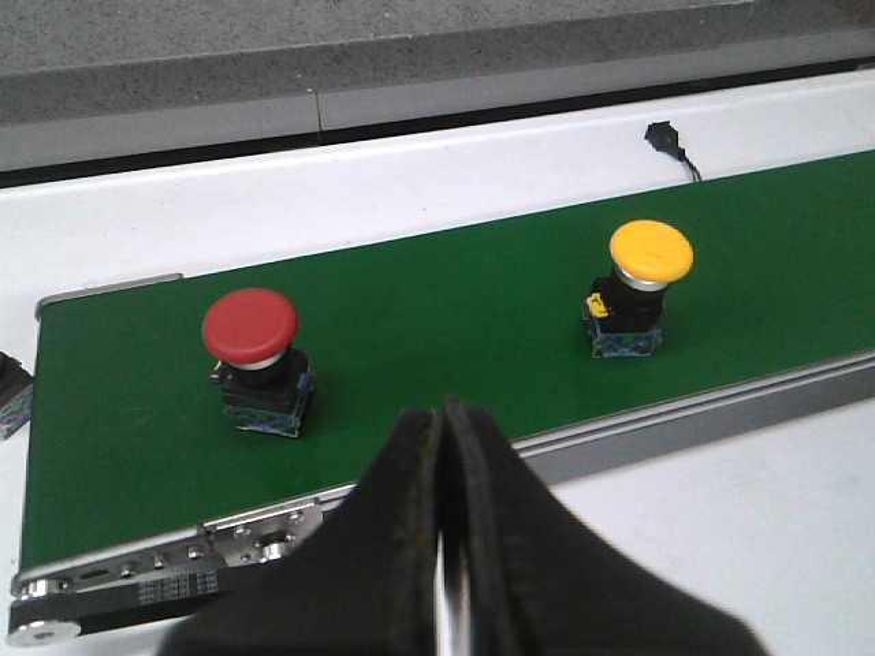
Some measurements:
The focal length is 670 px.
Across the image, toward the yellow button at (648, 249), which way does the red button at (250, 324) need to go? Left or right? Right
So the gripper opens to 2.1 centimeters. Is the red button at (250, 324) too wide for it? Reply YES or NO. YES
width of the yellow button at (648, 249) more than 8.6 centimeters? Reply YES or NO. NO
